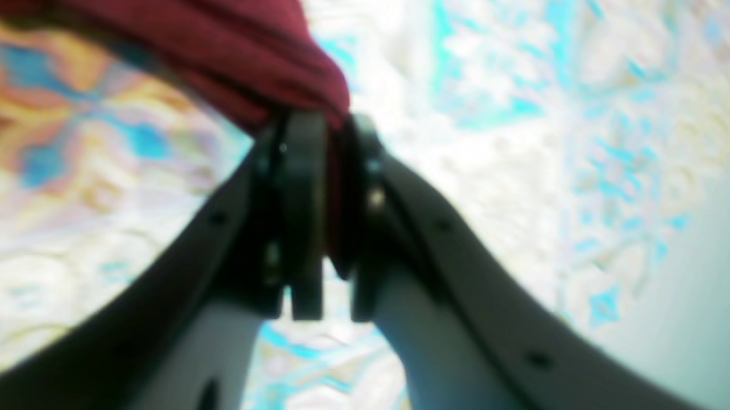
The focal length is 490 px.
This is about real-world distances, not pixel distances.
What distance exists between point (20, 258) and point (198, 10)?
0.338ft

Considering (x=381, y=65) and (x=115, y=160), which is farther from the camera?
(x=381, y=65)

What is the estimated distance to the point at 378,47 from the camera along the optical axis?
20.1cm

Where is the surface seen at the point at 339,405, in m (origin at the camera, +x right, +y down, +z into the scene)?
(-0.013, 0.095, 0.238)

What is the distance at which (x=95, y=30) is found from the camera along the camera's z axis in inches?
5.73

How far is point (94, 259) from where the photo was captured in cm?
16.9

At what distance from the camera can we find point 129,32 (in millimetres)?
144

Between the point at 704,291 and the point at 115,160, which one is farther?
the point at 704,291

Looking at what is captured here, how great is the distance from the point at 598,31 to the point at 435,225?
0.23m

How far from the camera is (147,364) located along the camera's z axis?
5.4 centimetres

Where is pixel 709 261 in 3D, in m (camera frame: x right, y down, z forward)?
(0.246, 0.040, 0.374)

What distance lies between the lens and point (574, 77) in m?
0.26

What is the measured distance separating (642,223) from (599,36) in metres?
0.13

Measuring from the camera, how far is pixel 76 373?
0.169 feet

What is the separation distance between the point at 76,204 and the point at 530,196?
215 millimetres

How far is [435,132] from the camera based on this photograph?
226 mm

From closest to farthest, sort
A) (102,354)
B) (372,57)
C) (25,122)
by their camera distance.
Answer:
1. (102,354)
2. (25,122)
3. (372,57)

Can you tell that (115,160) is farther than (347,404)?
No

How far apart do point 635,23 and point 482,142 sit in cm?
11.7

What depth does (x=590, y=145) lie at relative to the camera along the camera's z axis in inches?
11.02

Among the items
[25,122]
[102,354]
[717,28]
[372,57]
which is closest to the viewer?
[102,354]

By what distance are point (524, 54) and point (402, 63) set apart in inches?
2.76

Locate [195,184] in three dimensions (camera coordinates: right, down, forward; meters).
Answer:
(-0.064, -0.008, 0.179)
